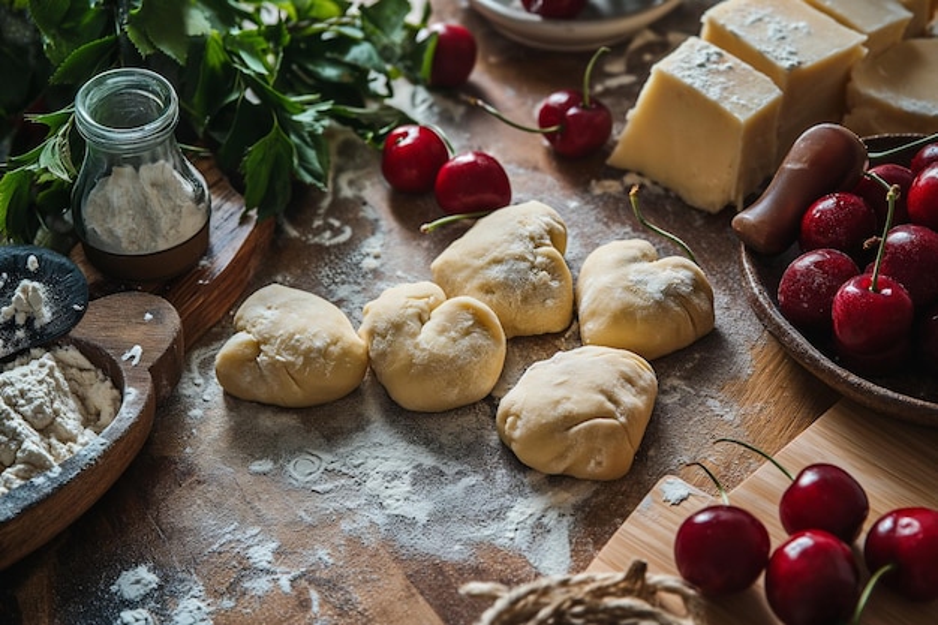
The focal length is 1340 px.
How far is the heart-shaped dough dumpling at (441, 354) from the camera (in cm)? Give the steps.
Opposite edges: (360, 337), (506, 337)
Actual span: about 4.9 cm
Span in the image = 506 - 360 = 146 px
Distance = focal length * actual span / span in the image = 1340 * 4.9 / 146 = 45.0 cm
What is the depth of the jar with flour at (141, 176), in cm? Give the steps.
Opposite edges: (141, 68), (141, 282)
Actual span: about 7.3 cm
Span in the image = 282 - 68 = 214 px
Distance = focal length * actual span / span in the image = 1340 * 7.3 / 214 = 45.7 cm
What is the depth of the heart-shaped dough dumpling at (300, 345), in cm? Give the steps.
Opposite edges: (215, 359), (368, 359)
Actual span: about 5.2 cm
Span in the image = 368 - 215 = 153 px
Distance = focal length * actual span / span in the image = 1340 * 5.2 / 153 = 45.5 cm
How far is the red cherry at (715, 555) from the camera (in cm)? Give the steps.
Opposite edges: (672, 549), (770, 549)
Actual span: about 2.8 cm
Span in the image = 770 - 672 = 98 px
Distance = focal length * actual span / span in the image = 1340 * 2.8 / 98 = 38.3 cm
